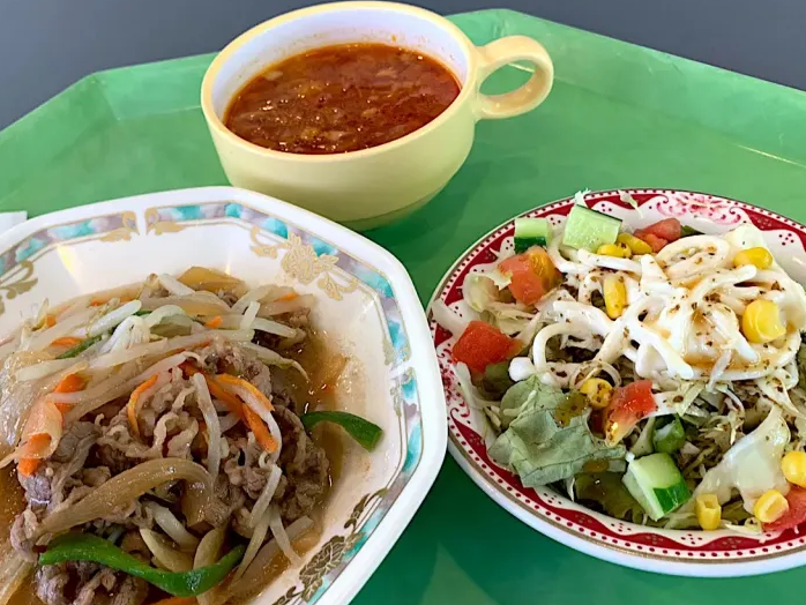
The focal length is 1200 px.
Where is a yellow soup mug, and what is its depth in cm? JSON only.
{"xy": [380, 164], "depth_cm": 42.9}
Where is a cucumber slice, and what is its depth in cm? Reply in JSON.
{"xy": [656, 484], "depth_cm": 37.1}
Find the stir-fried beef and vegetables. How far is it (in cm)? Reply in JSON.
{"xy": [129, 465], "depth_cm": 37.9}
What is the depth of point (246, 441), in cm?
38.8
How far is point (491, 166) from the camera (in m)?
0.516
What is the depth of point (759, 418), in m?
0.392
